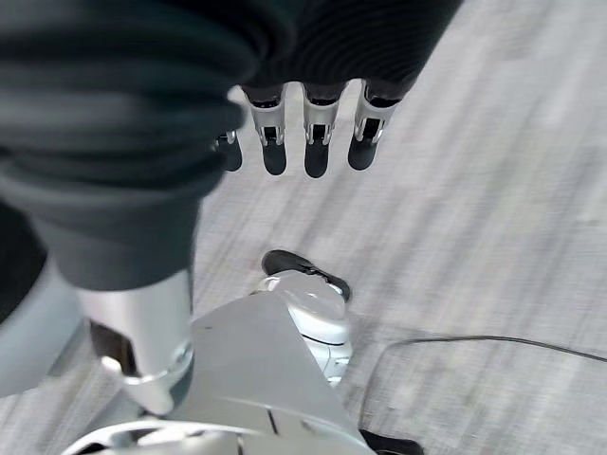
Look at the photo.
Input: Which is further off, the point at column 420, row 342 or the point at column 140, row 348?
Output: the point at column 420, row 342
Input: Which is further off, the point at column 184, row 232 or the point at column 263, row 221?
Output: the point at column 263, row 221
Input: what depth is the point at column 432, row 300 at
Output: 56.7cm
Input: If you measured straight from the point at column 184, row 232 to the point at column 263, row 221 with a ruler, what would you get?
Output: 61.1cm
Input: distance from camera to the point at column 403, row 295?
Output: 57.3cm
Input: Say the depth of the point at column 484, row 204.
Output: 60.1cm
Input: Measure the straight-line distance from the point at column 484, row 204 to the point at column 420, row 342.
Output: 30.5cm
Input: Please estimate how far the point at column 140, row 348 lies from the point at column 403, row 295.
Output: 57.3cm
